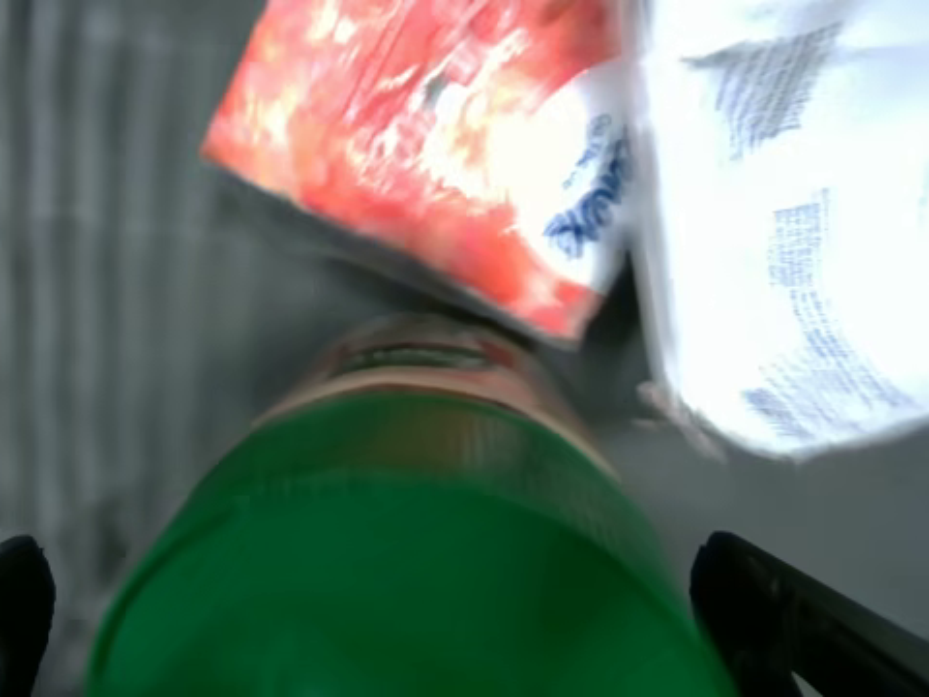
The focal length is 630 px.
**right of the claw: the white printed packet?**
yes

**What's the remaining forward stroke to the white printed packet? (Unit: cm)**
2.4 centimetres

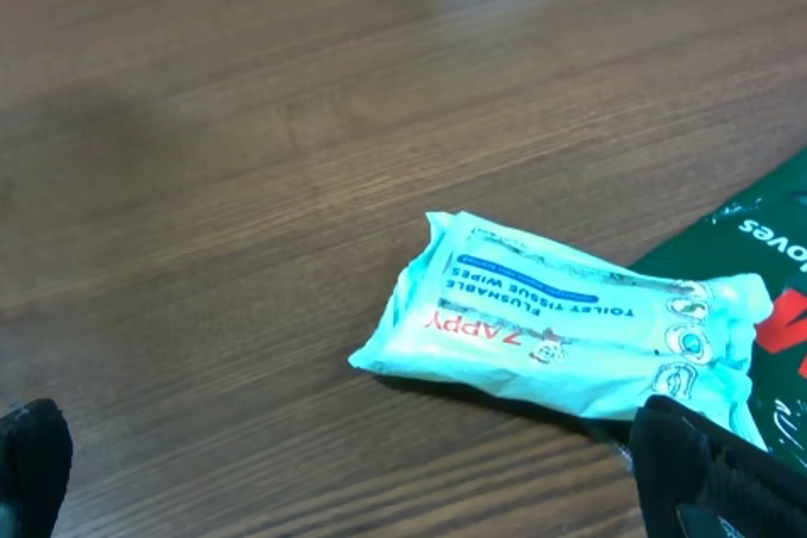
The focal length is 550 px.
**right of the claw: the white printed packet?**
yes

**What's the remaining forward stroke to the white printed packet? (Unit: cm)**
8.1 centimetres

